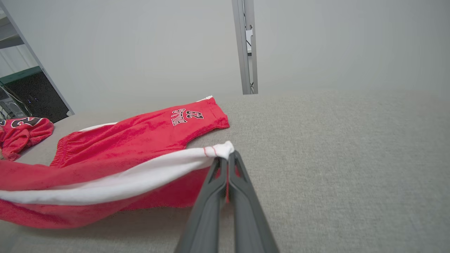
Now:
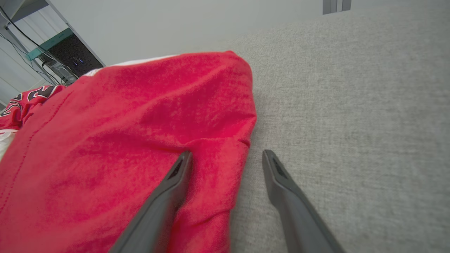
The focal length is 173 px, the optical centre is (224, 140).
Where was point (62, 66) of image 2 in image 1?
[13, 102]
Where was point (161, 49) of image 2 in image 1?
[128, 100]
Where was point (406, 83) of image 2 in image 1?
[237, 126]
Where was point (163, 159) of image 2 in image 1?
[143, 148]
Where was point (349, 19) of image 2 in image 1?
[235, 101]
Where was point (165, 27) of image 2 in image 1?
[134, 86]
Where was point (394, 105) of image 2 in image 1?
[230, 133]
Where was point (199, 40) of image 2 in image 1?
[160, 98]
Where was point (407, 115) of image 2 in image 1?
[232, 135]
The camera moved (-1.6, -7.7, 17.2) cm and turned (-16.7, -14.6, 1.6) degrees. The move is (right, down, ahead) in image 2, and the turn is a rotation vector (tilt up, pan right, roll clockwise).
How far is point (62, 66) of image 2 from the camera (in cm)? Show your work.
Same point in image 1: (13, 102)
Lens distortion: too large to triangulate
Depth by eye ≈ 125.7 cm
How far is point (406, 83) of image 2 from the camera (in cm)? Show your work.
Same point in image 1: (237, 126)
Lens distortion: too large to triangulate
Depth by eye ≈ 10.0 cm
